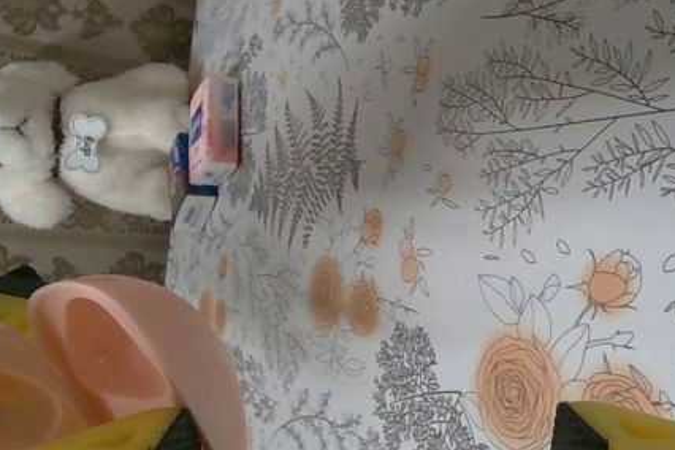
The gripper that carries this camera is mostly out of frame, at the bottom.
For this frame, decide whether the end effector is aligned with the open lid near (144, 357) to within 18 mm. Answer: nope
